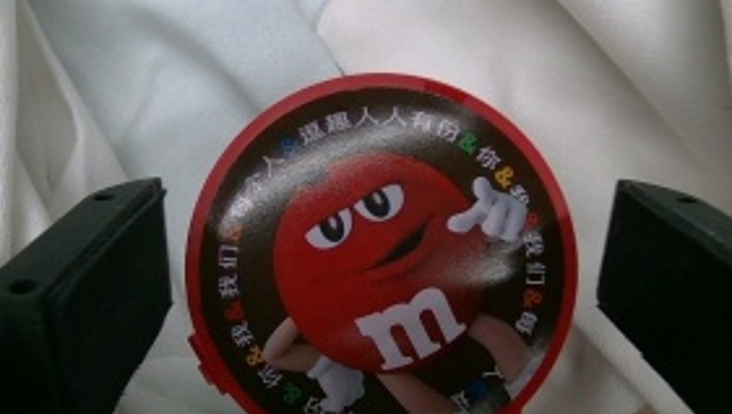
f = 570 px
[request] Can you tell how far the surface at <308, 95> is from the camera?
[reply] 9.2 cm.
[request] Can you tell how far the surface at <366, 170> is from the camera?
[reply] 9.0 cm.
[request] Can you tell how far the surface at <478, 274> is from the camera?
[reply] 9.0 cm.
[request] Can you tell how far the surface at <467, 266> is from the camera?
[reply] 9.0 cm.
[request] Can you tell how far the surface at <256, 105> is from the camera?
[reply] 16.6 cm.
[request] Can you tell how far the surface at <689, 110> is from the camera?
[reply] 14.2 cm.
